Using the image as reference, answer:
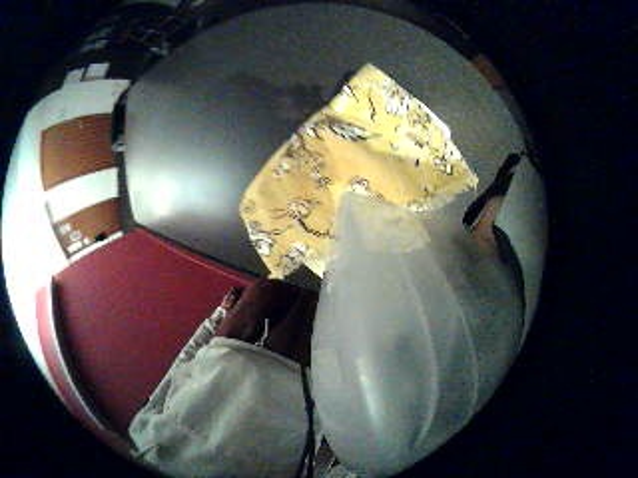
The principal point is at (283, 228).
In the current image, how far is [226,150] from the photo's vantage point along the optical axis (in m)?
0.27

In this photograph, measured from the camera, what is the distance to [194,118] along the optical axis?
10.21 inches

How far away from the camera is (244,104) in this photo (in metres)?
0.23

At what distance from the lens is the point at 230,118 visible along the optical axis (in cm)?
24.3

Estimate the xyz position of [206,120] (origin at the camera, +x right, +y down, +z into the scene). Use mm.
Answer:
(-158, -224, 255)

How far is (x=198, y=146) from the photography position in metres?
0.28

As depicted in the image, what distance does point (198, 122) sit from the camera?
261 mm

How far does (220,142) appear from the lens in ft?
0.87

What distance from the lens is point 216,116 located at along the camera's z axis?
0.25 meters

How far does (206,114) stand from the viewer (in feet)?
0.82

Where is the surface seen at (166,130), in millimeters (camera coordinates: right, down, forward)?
(-297, -252, 288)
